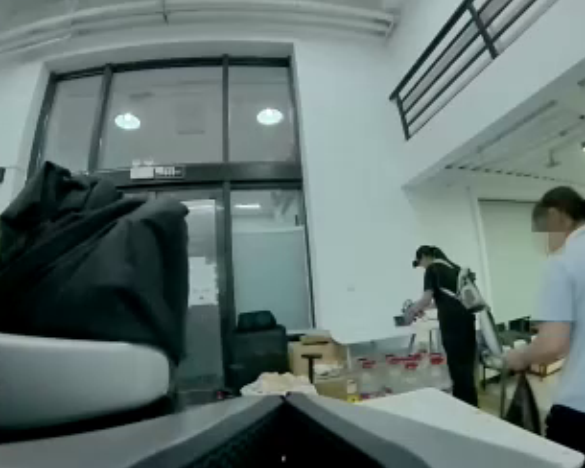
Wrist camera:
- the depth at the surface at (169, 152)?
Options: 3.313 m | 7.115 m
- 3.313 m
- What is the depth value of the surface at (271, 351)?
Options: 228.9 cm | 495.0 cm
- 228.9 cm
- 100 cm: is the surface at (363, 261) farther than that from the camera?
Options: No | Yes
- Yes
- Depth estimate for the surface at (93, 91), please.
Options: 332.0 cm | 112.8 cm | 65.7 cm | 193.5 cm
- 332.0 cm
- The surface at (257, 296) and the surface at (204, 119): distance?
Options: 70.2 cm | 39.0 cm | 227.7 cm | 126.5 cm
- 227.7 cm
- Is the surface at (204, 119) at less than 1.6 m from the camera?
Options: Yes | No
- No
